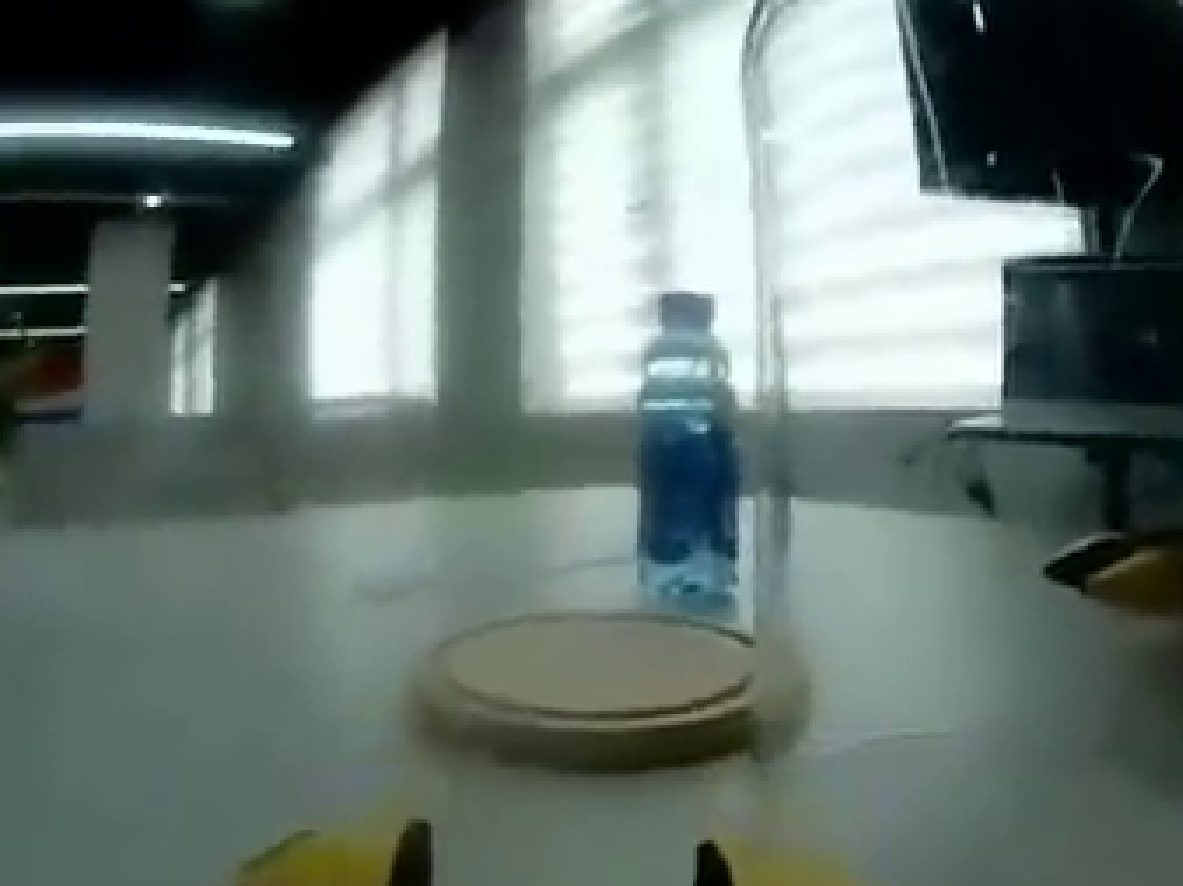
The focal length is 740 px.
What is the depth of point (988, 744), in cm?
26.5
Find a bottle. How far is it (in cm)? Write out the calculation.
Position in the image: (687, 404)
Edge pixels: (638, 448), (733, 448)
Size in the image = 733 - 638 = 95 px
Actual size ~ 6.5 cm
Distance from the camera = focal length * actual size / size in the image = 740 * 6.5 / 95 = 50.6 cm
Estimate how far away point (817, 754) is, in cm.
27.5
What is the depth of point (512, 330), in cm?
239.9
